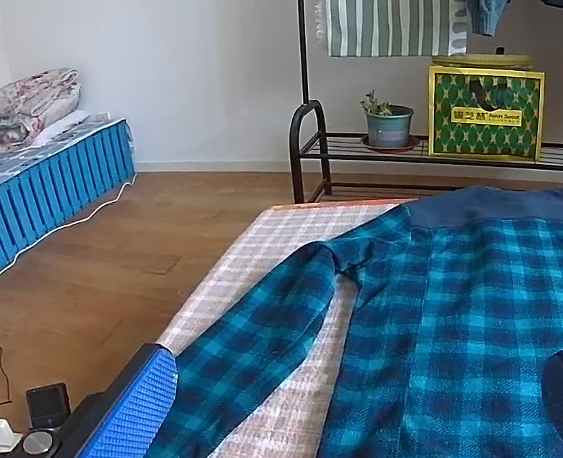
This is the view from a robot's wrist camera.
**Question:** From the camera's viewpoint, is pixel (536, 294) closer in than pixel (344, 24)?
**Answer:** yes

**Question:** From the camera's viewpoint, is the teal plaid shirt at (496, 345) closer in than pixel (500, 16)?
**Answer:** yes

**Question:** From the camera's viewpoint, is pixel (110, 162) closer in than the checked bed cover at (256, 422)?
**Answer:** no

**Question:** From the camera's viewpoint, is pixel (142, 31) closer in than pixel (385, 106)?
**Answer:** no

